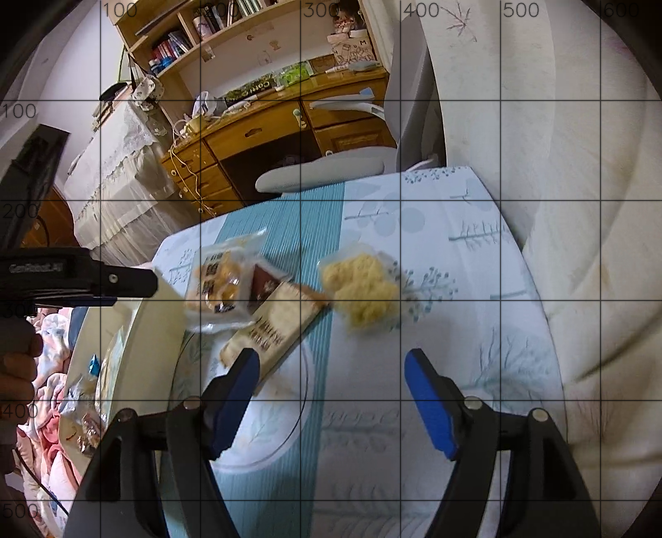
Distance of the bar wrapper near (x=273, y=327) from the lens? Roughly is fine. 0.25 meters
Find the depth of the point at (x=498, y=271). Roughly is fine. 0.22 meters
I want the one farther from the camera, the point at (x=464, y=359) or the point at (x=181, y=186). the point at (x=181, y=186)
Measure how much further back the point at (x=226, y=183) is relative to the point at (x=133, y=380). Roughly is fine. 0.93 meters
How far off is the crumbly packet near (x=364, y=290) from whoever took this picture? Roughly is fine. 0.23 meters
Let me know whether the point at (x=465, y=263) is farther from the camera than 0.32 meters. no
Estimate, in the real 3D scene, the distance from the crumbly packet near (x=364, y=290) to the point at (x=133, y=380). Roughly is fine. 0.27 meters
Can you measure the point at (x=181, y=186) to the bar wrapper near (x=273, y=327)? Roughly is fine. 1.30 meters
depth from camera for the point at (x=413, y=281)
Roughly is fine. 0.25 meters
